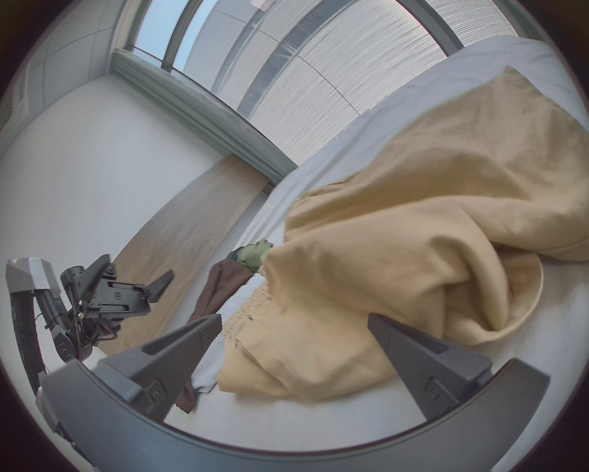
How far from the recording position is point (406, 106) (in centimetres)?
29.6

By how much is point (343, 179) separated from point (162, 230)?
89.7 cm

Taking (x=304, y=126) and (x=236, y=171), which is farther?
(x=236, y=171)

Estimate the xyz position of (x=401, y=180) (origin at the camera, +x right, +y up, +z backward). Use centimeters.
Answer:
(8.3, 4.4, -10.6)

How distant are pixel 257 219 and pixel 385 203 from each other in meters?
0.75

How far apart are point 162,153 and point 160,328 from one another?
1.14m

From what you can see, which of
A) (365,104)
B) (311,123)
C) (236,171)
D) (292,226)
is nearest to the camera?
(292,226)

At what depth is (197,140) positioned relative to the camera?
108.6 cm

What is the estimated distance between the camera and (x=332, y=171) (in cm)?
40.3

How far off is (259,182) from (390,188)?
1.19 meters

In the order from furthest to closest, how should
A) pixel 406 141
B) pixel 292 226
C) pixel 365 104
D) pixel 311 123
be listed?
1. pixel 311 123
2. pixel 365 104
3. pixel 292 226
4. pixel 406 141

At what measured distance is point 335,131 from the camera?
0.93 meters

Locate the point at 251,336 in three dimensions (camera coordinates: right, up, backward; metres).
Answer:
(-0.053, -0.122, -0.174)

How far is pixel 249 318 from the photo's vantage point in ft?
0.68

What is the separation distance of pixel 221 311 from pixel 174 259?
0.62 metres

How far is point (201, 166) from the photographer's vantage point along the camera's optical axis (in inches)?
40.80

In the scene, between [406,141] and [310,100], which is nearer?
[406,141]

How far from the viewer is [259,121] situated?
3.302 ft

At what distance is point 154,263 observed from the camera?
616mm

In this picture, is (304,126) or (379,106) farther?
(304,126)

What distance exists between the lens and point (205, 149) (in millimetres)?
1104

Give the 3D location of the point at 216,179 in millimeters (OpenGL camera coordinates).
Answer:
(-541, 396, -1005)

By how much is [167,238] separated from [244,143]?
0.82 m
